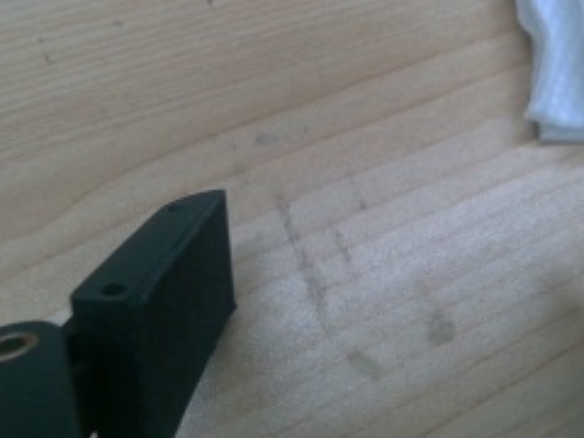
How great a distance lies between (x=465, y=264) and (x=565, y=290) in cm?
2.2

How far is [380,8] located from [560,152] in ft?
0.198

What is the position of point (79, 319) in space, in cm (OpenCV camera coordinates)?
(-2.5, 1.2, 6.8)

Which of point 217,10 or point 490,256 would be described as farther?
point 217,10

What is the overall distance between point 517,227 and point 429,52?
51 millimetres

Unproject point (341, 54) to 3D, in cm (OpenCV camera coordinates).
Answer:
(1.3, -4.2, 13.3)

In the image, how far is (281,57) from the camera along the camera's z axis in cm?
13.4

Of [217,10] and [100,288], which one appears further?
[217,10]

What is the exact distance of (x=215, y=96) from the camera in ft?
0.434

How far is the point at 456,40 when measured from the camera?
5.17 inches

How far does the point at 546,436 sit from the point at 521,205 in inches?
1.90

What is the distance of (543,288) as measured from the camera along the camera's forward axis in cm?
10.8

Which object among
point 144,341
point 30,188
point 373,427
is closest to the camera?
point 144,341

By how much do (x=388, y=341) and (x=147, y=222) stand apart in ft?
0.177

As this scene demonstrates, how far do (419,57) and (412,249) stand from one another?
0.169 ft

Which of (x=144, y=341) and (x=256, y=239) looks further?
(x=256, y=239)

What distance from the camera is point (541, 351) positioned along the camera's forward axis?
0.104m

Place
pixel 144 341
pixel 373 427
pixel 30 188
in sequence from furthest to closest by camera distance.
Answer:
pixel 30 188 > pixel 373 427 > pixel 144 341

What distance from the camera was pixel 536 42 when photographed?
0.126 metres

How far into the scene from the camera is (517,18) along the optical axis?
13.2 centimetres

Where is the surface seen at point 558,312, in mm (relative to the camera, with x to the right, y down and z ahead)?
(56, 20, 106)

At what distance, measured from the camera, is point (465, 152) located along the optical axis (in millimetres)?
120

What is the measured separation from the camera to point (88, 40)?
0.464 feet
